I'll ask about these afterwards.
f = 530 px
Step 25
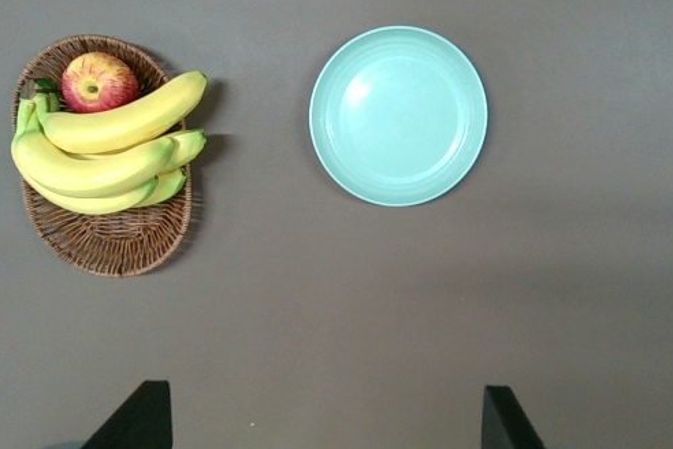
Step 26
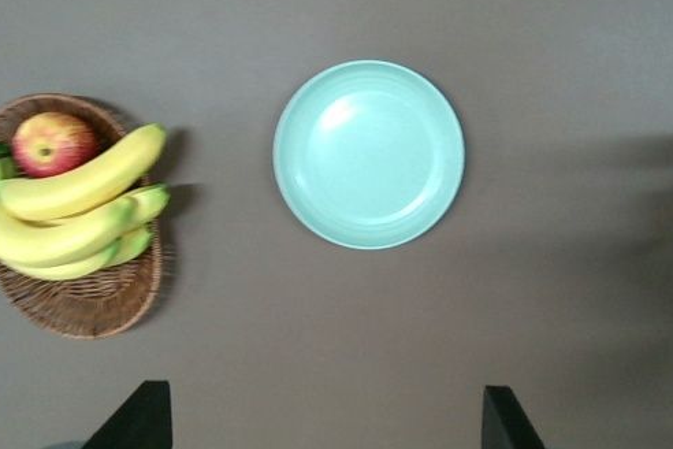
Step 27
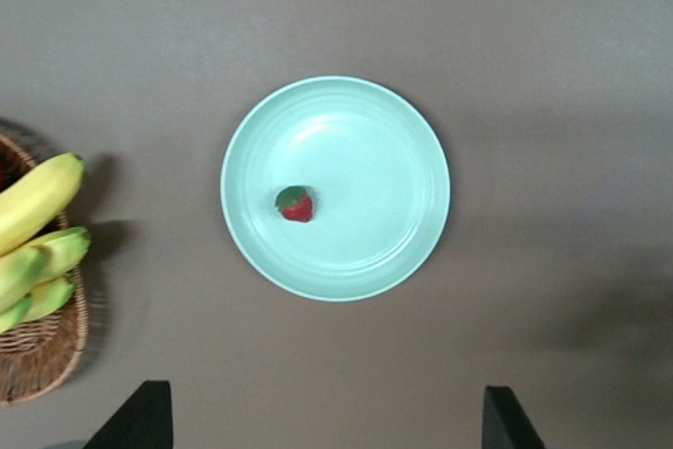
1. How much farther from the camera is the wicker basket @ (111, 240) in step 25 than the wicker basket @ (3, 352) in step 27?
128 mm
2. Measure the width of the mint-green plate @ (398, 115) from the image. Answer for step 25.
199 mm
